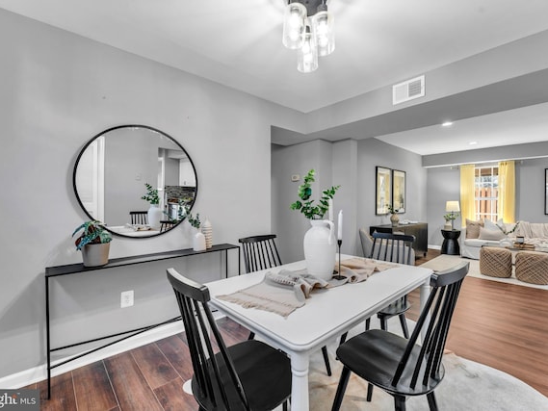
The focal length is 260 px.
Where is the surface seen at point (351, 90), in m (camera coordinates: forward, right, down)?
(2.93, 0.88, -1.30)

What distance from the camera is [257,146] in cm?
314

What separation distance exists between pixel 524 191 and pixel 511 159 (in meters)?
0.86

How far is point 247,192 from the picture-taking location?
304 cm

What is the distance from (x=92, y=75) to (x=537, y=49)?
11.2 feet

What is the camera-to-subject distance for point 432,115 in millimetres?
2839

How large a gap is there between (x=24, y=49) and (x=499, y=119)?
564 cm

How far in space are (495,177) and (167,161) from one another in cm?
748

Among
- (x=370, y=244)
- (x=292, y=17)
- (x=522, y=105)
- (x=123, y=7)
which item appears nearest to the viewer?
(x=292, y=17)

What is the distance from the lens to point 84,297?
2.07m

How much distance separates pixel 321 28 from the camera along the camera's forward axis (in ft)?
4.97

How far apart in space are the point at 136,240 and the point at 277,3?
2.10 metres

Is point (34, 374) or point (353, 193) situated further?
point (353, 193)

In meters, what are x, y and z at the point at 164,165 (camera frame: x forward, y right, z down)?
(2.44, -1.01, -0.38)

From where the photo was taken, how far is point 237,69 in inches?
98.7

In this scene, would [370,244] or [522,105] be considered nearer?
[522,105]

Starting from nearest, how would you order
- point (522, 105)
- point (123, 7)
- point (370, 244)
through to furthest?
point (123, 7), point (522, 105), point (370, 244)

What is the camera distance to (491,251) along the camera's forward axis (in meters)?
4.17

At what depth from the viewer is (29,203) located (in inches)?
73.4

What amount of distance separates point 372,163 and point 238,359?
4.59 metres

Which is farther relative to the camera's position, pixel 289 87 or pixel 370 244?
pixel 370 244

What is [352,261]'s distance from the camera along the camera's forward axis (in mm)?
2065

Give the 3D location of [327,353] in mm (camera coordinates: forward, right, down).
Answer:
(2057, 431, 1178)
